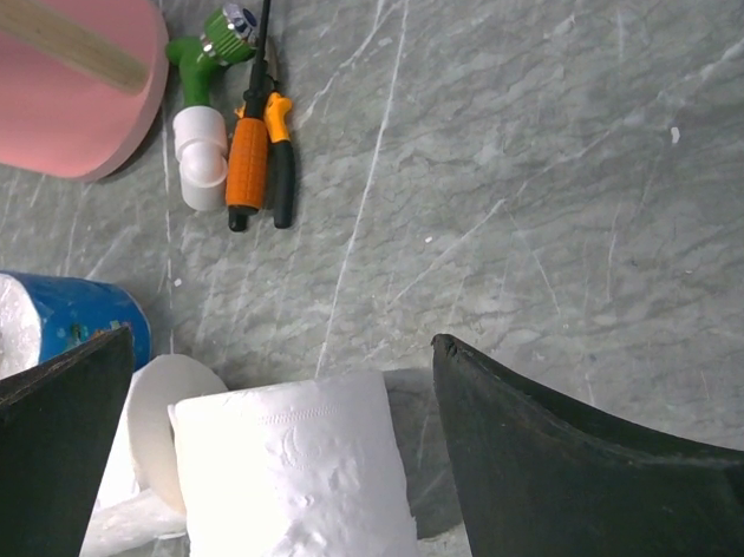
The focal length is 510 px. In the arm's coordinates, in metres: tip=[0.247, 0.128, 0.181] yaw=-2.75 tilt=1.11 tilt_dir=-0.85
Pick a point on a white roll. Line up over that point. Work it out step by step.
White roll: pixel (291, 471)
Going straight down, the gripper lands at: (453, 347)
Gap right in the picture ≈ -0.043 m
Gap up in the picture ≈ -0.055 m
Picture right, in the arm's axes = (cos(yaw), sin(yaw)) = (cos(-2.75), sin(-2.75)) = (-0.924, -0.382)
Picture up, in the arm's axes = (-sin(yaw), cos(yaw)) = (0.382, -0.924)
Move = gap right · picture right + gap up · picture up = -0.043 · (-0.924, -0.382) + (-0.055) · (0.382, -0.924) = (0.019, 0.067) m
Goal = tip + move = (0.247, 0.128) + (0.019, 0.067) = (0.266, 0.195) m
Distance to move = √(0.019² + 0.067²) = 0.070 m
Already lined up (within 0.02 m)? 0.070 ≥ 0.02, so no
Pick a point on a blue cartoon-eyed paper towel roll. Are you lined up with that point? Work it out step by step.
Blue cartoon-eyed paper towel roll: pixel (30, 315)
Going straight down, the gripper lands at: (453, 347)
Gap right in the picture ≈ -0.244 m
Gap up in the picture ≈ 0.021 m
Picture right, in the arm's axes = (cos(yaw), sin(yaw)) = (cos(-2.75), sin(-2.75)) = (-0.924, -0.382)
Picture up, in the arm's axes = (-sin(yaw), cos(yaw)) = (0.382, -0.924)
Move = gap right · picture right + gap up · picture up = -0.244 · (-0.924, -0.382) + 0.021 · (0.382, -0.924) = (0.233, 0.074) m
Goal = tip + move = (0.247, 0.128) + (0.233, 0.074) = (0.480, 0.202) m
Distance to move = √(0.233² + 0.074²) = 0.244 m
Lined up (within 0.02 m)? 0.244 ≥ 0.02, so no
